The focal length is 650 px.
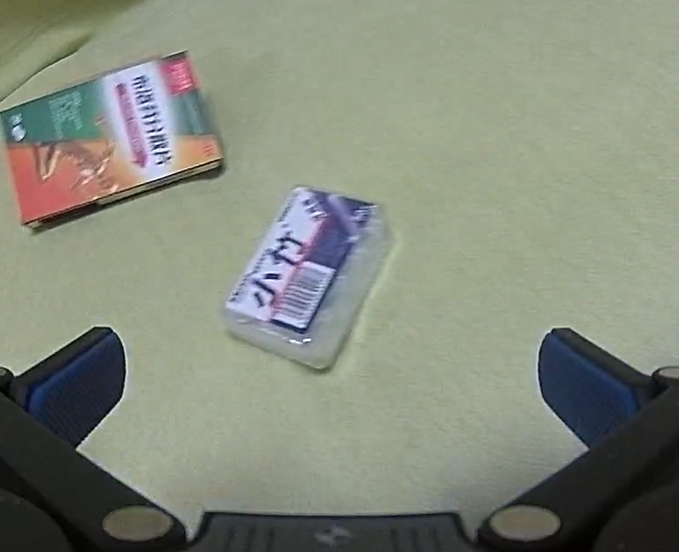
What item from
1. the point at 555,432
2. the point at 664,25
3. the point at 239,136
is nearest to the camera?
the point at 555,432

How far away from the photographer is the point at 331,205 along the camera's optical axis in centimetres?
33.0

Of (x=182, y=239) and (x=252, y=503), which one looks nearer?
(x=252, y=503)

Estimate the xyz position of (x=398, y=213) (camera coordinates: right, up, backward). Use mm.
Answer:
(32, 34, -356)

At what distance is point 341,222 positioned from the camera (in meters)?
0.322

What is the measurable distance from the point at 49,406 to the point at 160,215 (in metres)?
0.334

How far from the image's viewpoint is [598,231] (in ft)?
1.011

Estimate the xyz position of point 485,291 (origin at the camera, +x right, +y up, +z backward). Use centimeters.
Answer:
(7.0, -0.8, -31.3)

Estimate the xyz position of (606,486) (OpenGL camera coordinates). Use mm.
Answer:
(29, -24, -66)

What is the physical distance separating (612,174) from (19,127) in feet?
1.268

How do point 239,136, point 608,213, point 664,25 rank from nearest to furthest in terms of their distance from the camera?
1. point 608,213
2. point 664,25
3. point 239,136

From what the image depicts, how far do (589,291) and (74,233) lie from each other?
1.086 ft

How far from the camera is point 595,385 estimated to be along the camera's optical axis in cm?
10.8

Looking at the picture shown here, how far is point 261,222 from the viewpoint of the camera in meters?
0.388

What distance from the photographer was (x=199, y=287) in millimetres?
370

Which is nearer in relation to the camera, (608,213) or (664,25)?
(608,213)

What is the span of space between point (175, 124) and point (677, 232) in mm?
323

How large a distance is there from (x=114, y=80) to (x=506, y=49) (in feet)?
0.892

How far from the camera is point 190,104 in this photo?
0.435 meters

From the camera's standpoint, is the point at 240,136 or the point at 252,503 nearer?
the point at 252,503

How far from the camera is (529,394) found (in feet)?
0.920

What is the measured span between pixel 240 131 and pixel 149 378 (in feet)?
0.634

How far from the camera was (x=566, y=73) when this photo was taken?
1.220ft
